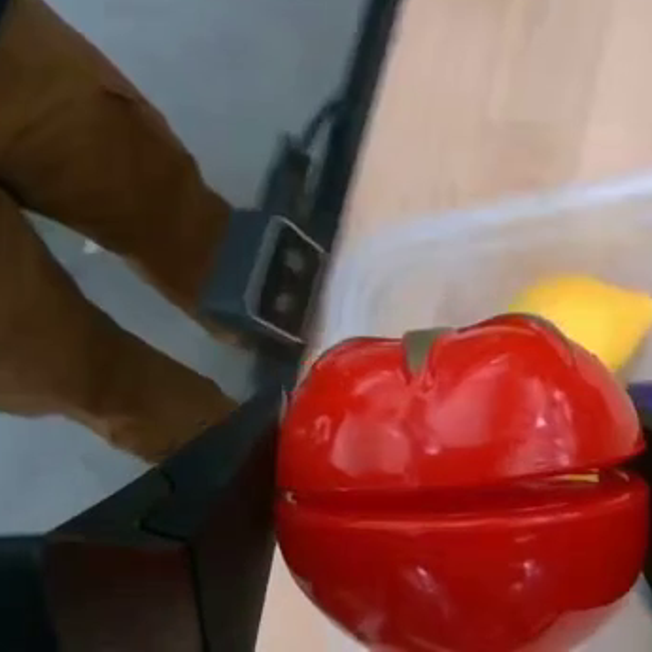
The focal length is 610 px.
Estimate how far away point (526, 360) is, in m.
0.081
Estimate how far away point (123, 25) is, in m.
1.679
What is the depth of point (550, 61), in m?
0.283
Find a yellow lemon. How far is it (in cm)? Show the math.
Position in the image: (586, 316)
Edge pixels: (539, 279), (643, 340)
Apparent span = √((643 − 539)² + (340 − 279)²) = 121 px
True span ≈ 4.1 cm
Depth = focal length × true span / apparent span = 610 × 4.1 / 121 = 20.7 cm
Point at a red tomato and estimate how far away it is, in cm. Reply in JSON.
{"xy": [462, 471], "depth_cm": 7.5}
